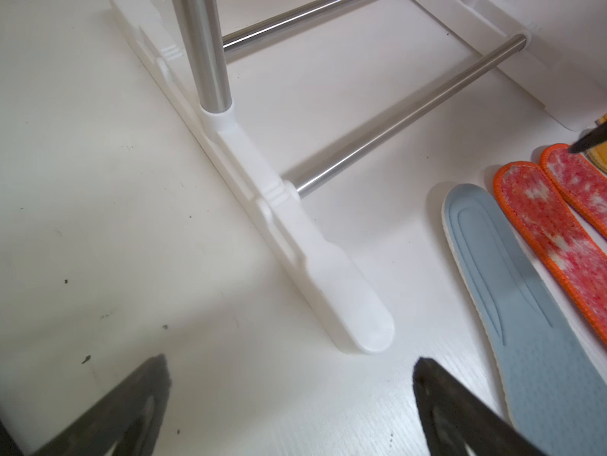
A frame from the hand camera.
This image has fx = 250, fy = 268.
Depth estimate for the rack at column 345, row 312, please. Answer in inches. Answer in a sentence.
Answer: I'd estimate 6 inches.
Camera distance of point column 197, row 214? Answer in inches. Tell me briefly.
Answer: Somewhere near 8 inches.
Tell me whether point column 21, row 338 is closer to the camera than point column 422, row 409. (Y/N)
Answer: N.
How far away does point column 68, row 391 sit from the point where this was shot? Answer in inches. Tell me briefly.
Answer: 6 inches, roughly.
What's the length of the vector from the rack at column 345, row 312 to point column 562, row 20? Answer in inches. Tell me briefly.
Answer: About 16 inches.
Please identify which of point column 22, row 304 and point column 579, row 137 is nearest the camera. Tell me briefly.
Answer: Closer: point column 22, row 304
